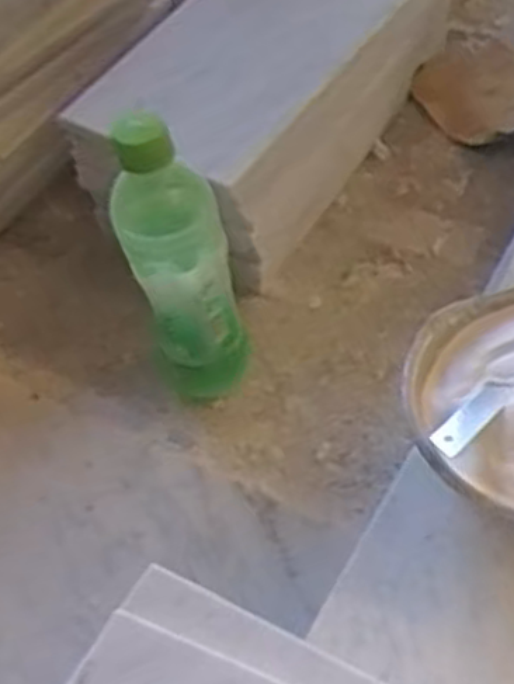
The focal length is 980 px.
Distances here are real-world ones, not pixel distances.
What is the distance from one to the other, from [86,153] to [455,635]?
44.2cm

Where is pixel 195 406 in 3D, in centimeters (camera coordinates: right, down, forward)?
(-4.1, 4.5, 68.0)

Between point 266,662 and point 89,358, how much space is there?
37.5 cm

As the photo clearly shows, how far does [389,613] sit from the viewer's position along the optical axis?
1.546 feet

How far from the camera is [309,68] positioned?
27.22 inches

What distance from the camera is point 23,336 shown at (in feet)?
2.473

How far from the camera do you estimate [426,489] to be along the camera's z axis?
51.1 centimetres

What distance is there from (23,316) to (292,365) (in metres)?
0.216

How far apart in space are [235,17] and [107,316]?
9.25 inches

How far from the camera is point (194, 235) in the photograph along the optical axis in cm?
56.4

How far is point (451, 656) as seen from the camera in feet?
1.487

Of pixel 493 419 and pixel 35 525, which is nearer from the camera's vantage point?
pixel 493 419

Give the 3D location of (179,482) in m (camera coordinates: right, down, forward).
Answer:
(-0.050, 0.091, 0.636)

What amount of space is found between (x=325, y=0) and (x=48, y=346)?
0.323 metres

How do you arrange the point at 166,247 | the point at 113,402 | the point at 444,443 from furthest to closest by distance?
the point at 113,402 → the point at 166,247 → the point at 444,443

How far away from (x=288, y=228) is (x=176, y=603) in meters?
0.376

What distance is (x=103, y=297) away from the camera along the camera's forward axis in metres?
0.758

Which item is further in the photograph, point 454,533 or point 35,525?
point 35,525

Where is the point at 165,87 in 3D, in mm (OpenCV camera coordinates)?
(-61, -173, 702)

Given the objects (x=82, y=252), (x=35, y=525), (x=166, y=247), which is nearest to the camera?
(x=166, y=247)

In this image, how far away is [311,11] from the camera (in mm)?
734

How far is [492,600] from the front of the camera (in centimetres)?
46.7
